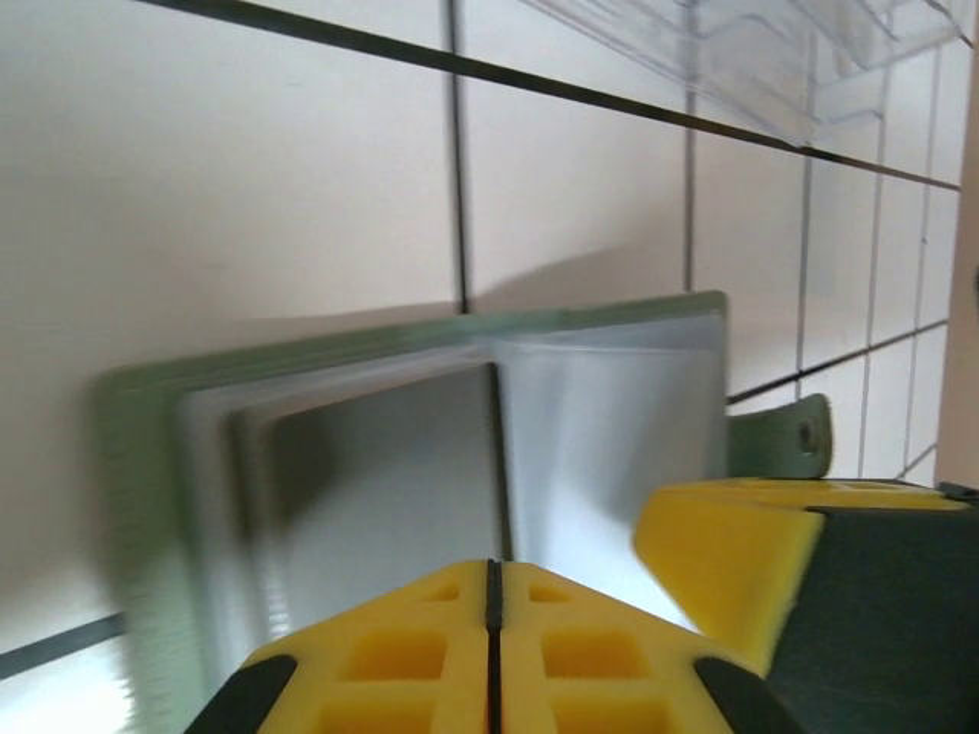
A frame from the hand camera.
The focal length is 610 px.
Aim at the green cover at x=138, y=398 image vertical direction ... Up.
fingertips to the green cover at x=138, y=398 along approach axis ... 16 mm.
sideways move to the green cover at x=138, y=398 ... Left 58 mm.
